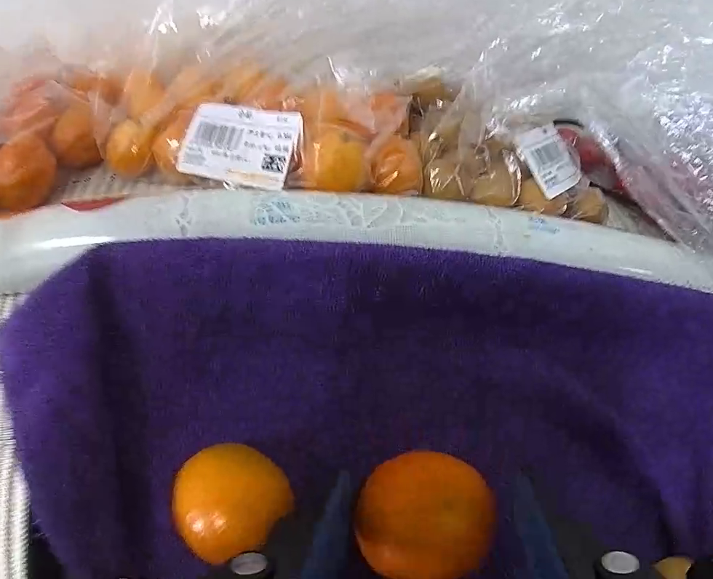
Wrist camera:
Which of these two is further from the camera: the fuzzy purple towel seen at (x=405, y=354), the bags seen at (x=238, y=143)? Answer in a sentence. When the fuzzy purple towel seen at (x=405, y=354) and the bags seen at (x=238, y=143) are compared by camera distance, the farther is the bags.
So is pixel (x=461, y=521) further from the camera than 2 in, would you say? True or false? True.
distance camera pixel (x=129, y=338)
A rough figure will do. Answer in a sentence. The estimated depth of pixel (x=129, y=338) from the camera is 5 in.
